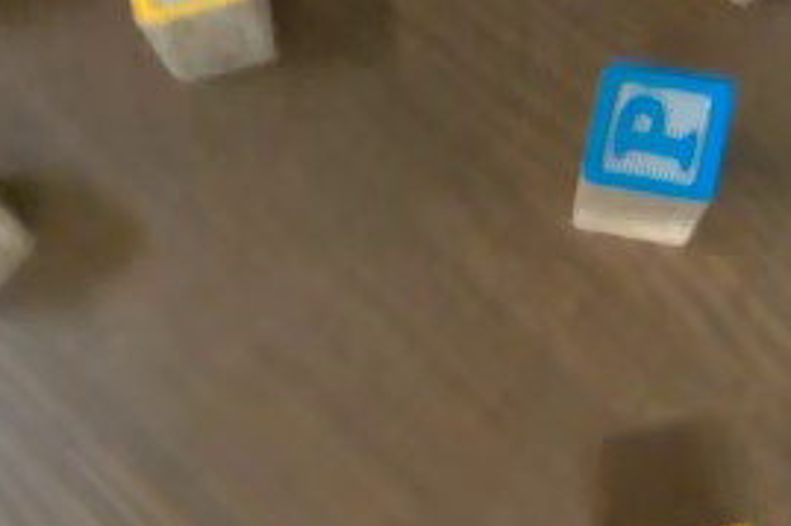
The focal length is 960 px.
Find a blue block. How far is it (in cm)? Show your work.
Location: (666, 110)
Edge pixels: (595, 118), (725, 143)
Span in the image = √((725 - 595)² + (143 - 118)²) = 132 px
Actual span ≈ 3.0 cm
Depth = focal length × actual span / span in the image = 960 × 3.0 / 132 = 21.8 cm
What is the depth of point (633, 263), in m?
0.248
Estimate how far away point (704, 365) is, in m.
0.241
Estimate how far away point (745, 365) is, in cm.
24.0
